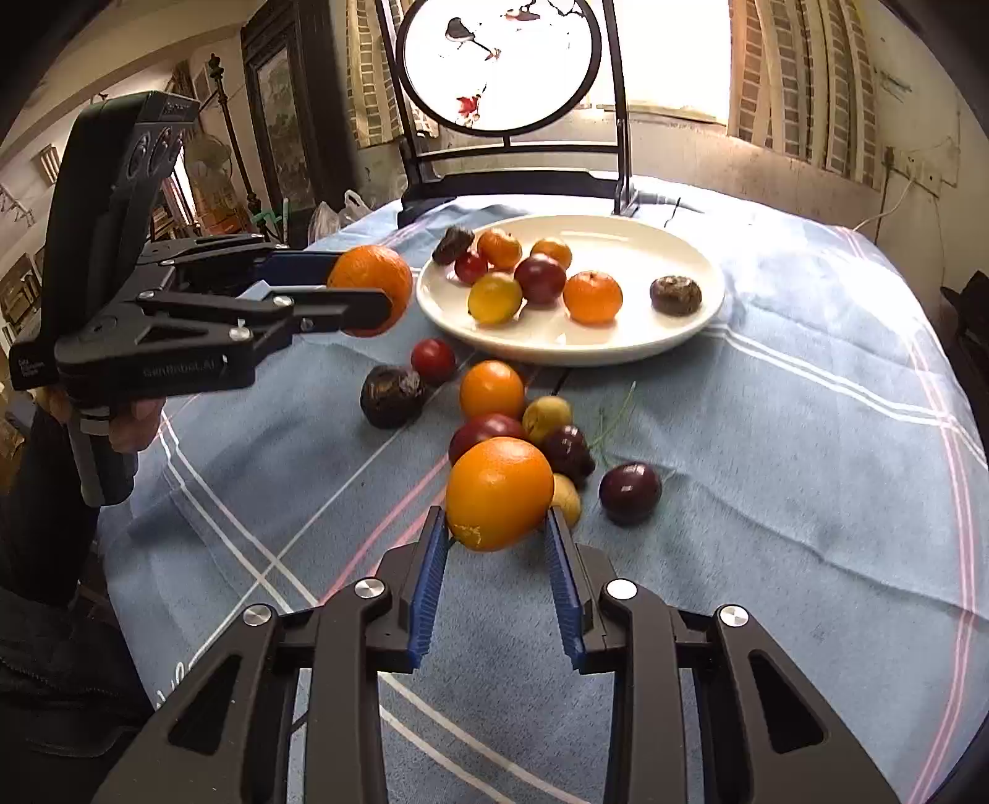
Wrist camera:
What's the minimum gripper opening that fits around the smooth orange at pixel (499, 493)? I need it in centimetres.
Something like 3.7 cm.
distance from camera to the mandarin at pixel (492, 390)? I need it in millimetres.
I'd say 203 mm.
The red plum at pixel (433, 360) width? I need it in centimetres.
Roughly 2.8 cm.
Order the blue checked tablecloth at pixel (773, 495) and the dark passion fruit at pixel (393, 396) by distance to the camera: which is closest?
It looks like the blue checked tablecloth is nearer.
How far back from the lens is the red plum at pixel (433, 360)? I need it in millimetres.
Around 245 mm.
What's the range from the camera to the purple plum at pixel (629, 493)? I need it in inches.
It's roughly 6.2 in from the lens.
